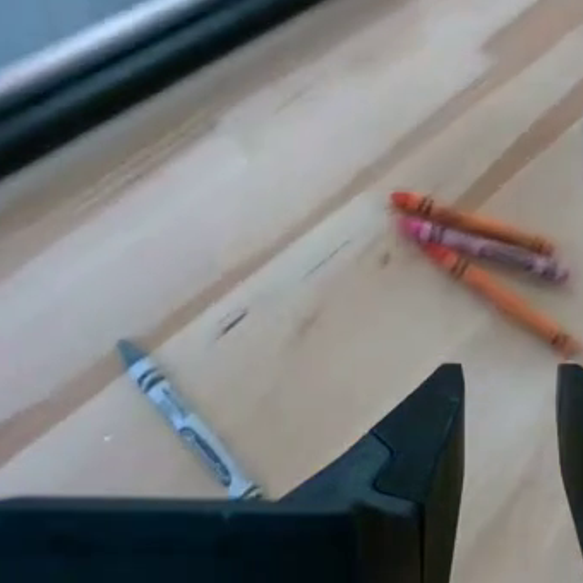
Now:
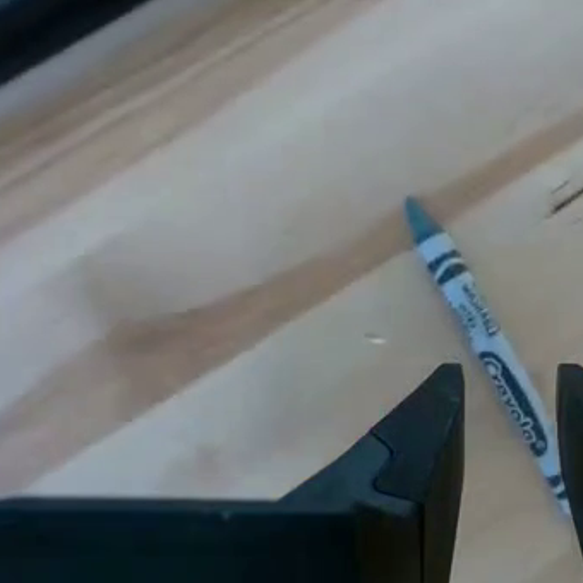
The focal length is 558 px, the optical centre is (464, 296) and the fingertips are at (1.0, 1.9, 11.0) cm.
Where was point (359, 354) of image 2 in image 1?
[94, 450]
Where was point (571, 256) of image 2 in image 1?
[237, 358]
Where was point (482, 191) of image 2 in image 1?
[173, 329]
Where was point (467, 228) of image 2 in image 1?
[163, 352]
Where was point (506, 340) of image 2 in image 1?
[197, 418]
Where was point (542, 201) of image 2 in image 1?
[214, 328]
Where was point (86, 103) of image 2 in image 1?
out of view
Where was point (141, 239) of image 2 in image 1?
out of view
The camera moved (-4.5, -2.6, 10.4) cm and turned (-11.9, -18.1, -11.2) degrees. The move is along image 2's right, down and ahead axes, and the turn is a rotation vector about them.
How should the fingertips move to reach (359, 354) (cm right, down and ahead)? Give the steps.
Match in image 1: (94, 450)
Lens distortion: small
With the camera's turn undone = (94, 450) rotated by (11.9, 18.1, 11.2) degrees = (306, 271)
Disparity in y = 271 − 354 = -83 px
Pixels from centre = 271 − 296 = -25 px
Depth = (focal length × move down − pixels from centre × move ahead) ÷ disparity = (558 × (-2.6) − (-25) × 10.4) ÷ (-83) = (-1450.8 − (-260)) ÷ (-83) = -1190.8 ÷ (-83) = 14.3 cm
Right of the camera = (x − centre x) × depth ÷ focal length = (359 − 464) × 14.3 ÷ 558 = -2.7 cm
Down from the camera = (y − centre y) × depth ÷ focal length = (354 − 296) × 14.3 ÷ 558 = 1.5 cm
Offset = (right, down, depth) − fingertips = (-2.7, 1.5, 14.3) − (1.0, 1.9, 11.0) = (-3.7, -0.4, 3.3) cm
Between the fingers? no
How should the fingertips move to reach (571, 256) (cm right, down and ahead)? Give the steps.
Match in image 1: (237, 358)
Lens distortion: small
With the camera's turn undone = (237, 358) rotated by (11.9, 18.1, 11.2) degrees = (427, 215)
Disparity in x = 427 − 571 = -144 px
Pixels from centre = 427 − 464 = -37 px
Depth = (focal length × move right − pixels from centre × move ahead) ÷ disparity = (558 × (-4.5) − (-37) × 10.4) ÷ (-144) = (-2511 − (-384.8)) ÷ (-144) = -2126.2 ÷ (-144) = 14.8 cm
Right of the camera = (x − centre x) × depth ÷ focal length = (571 − 464) × 14.8 ÷ 558 = 2.8 cm
Down from the camera = (y − centre y) × depth ÷ focal length = (256 − 296) × 14.8 ÷ 558 = -1.1 cm
Offset = (right, down, depth) − fingertips = (2.8, -1.1, 14.8) − (1.0, 1.9, 11.0) = (1.8, -3.0, 3.8) cm
Between the fingers? no
